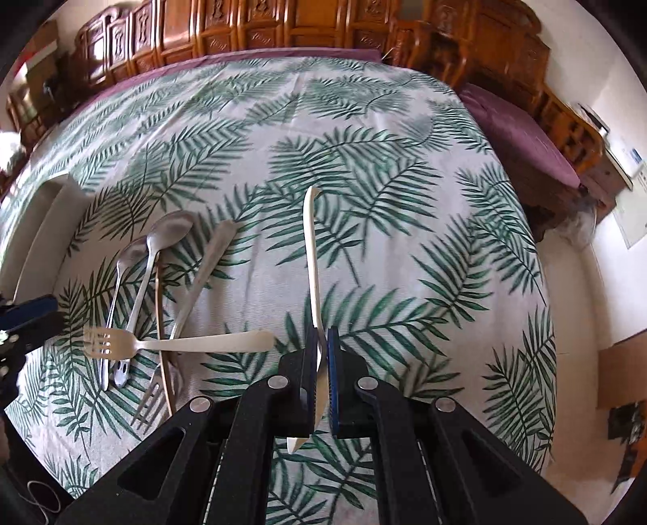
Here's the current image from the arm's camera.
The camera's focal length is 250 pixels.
Prompt: Need depth of the point at (202,190) from the camera. (Unit: mm) Number only.
Response: 213

Prompt: Need depth of the point at (189,271) from the camera. (Unit: mm) Number only.
Response: 177

Prompt: Need depth of the point at (380,275) from the camera. (Unit: mm) Number only.
Response: 184

